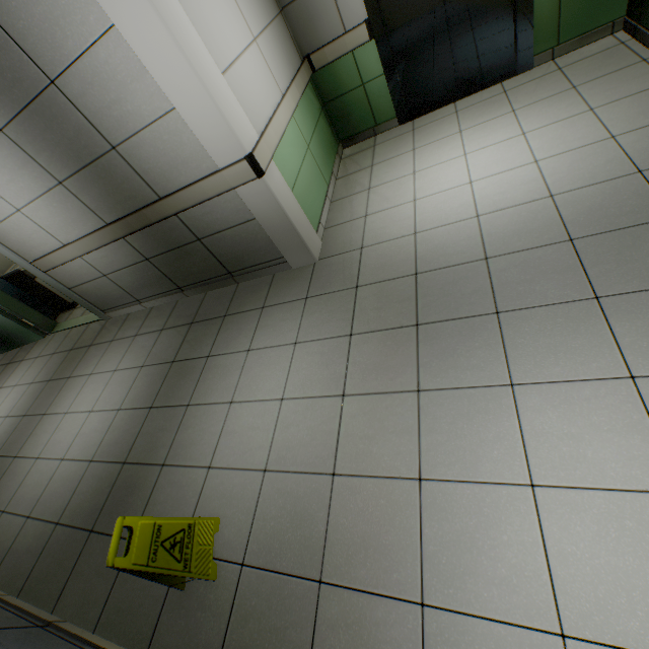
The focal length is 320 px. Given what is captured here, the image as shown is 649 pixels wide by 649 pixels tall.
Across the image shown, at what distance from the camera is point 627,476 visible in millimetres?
1348

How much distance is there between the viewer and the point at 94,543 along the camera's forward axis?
2414 millimetres

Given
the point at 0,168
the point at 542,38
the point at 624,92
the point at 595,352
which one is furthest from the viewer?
the point at 542,38

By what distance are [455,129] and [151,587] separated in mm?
4794

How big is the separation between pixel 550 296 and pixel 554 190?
1028mm

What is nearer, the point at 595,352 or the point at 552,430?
the point at 552,430

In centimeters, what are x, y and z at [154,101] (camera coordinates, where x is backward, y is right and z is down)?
(-229, -120, -157)

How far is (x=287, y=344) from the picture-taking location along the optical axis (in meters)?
2.75

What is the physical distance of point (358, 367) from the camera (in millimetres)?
2277

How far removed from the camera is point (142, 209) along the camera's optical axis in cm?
302

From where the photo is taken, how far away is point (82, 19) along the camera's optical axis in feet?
6.47

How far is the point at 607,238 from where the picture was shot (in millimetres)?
2006

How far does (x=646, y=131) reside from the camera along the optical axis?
2365 mm

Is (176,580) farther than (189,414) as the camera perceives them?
No

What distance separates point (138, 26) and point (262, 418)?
8.52 ft

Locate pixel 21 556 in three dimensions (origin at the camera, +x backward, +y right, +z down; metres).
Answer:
(-2.68, -2.50, 1.91)

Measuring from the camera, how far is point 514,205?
99.1 inches

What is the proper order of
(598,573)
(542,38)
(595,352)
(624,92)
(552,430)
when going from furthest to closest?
(542,38) → (624,92) → (595,352) → (552,430) → (598,573)

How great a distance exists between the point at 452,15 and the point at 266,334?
12.8 ft

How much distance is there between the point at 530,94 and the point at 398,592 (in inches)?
172

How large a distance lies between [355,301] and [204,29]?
87.1 inches

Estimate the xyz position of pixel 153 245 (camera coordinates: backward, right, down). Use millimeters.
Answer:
(-3457, -1820, -837)

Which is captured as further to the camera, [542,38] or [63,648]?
[542,38]
